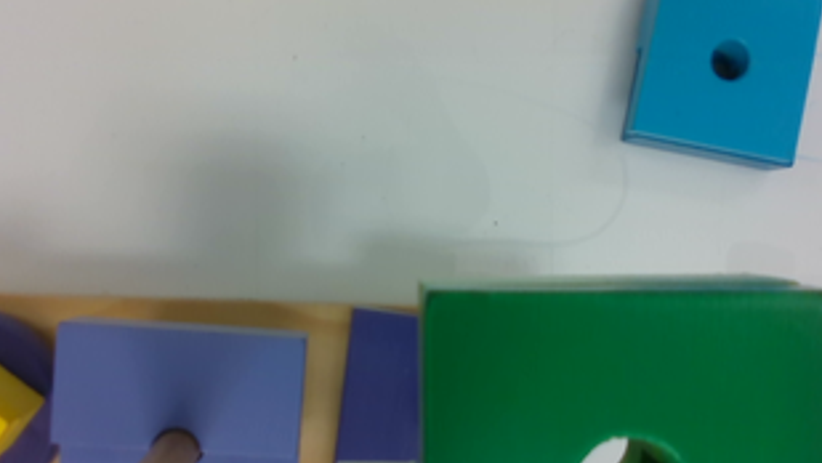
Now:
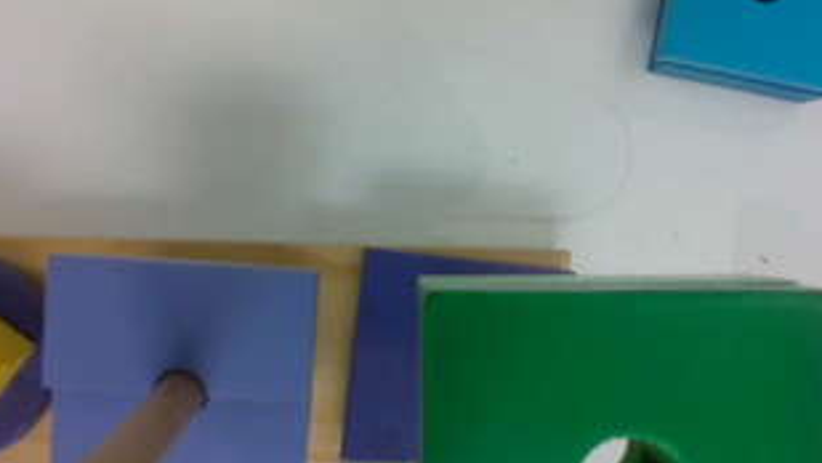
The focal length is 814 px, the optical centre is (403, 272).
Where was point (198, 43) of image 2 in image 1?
[201, 114]
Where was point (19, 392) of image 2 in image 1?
[29, 442]
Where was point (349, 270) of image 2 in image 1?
[339, 328]
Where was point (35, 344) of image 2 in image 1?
[45, 399]
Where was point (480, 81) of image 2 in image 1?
[464, 149]
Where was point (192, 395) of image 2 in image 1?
[188, 452]
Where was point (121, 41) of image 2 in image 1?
[129, 112]
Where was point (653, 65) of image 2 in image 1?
[625, 136]
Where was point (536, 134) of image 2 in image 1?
[516, 199]
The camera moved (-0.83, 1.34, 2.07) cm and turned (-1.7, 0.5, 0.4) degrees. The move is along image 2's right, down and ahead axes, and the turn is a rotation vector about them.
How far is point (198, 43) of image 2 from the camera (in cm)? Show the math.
Match in image 1: (201, 114)
Lens distortion: small
Without the rotation = (201, 114) rotated by (1.7, -0.5, -0.4) degrees = (191, 90)
Shift in y = 90 − 43 = 47 px
Pixels from centre = 90 − 272 = -182 px
Depth = (focal length × move down − pixels from centre × move ahead) / shift = (814 × 1.34 − (-182) × 2.07) / 47 = (1090.76 − (-376.74)) / 47 = 1467.5 / 47 = 31.2 cm
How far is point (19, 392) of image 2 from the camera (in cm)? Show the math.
Match in image 1: (29, 442)
Lens distortion: small
Without the rotation = (29, 442) rotated by (1.7, -0.5, -0.4) degrees = (24, 420)
Shift in y = 420 − 392 = 28 px
Pixels from centre = 420 − 272 = 148 px
Depth = (focal length × move down − pixels from centre × move ahead) / shift = (814 × 1.34 − 148 × 2.07) / 28 = (1090.76 − 306.36) / 28 = 784.4 / 28 = 28.0 cm
